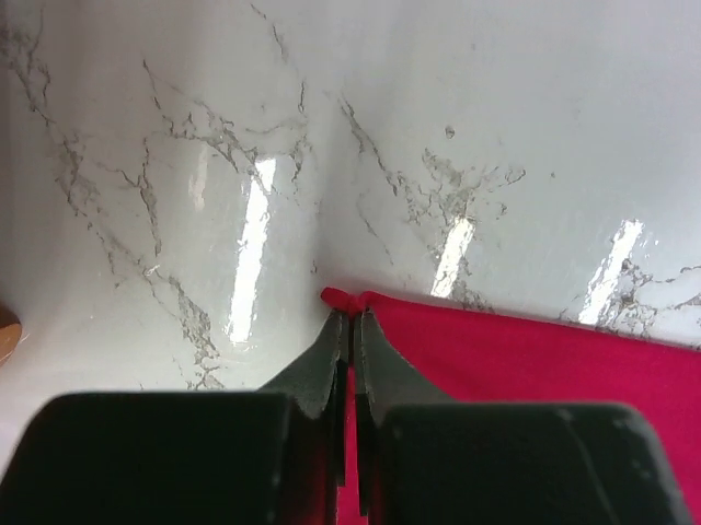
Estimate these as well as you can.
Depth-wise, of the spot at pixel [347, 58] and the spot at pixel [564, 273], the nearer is the spot at pixel [347, 58].
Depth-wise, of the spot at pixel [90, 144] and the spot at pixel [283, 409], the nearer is the spot at pixel [283, 409].
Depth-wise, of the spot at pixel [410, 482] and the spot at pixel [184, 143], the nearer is the spot at pixel [410, 482].
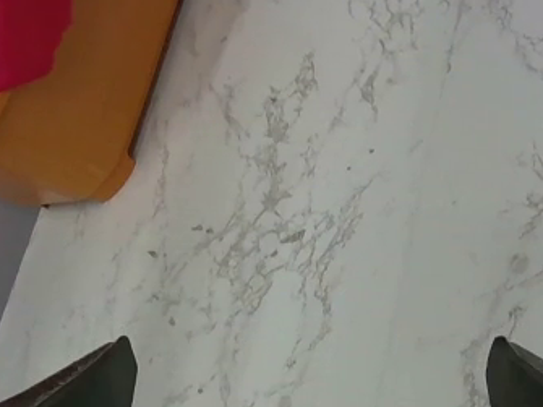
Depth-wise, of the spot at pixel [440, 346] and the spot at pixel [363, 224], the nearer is the spot at pixel [440, 346].
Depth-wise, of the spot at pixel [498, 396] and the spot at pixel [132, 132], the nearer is the spot at pixel [498, 396].
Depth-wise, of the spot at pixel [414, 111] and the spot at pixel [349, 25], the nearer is the spot at pixel [414, 111].
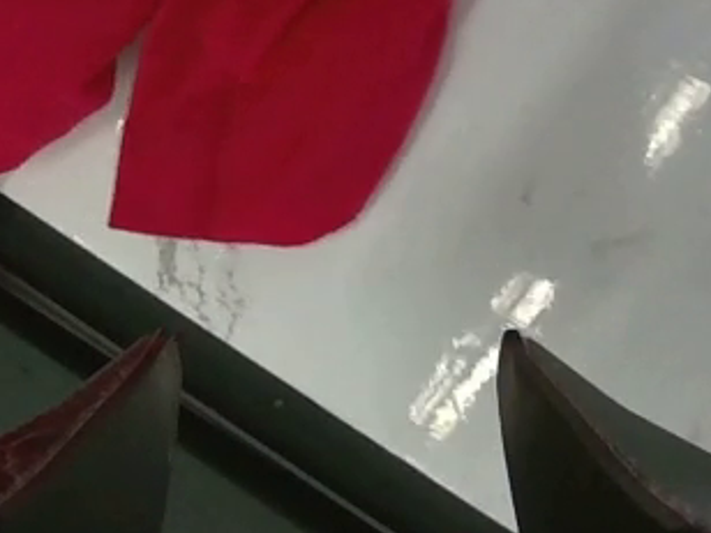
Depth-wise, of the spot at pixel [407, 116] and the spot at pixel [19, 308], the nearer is the spot at pixel [407, 116].
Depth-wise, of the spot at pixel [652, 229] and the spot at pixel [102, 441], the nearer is the spot at pixel [102, 441].
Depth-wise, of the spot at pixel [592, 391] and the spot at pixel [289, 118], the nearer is the spot at pixel [592, 391].
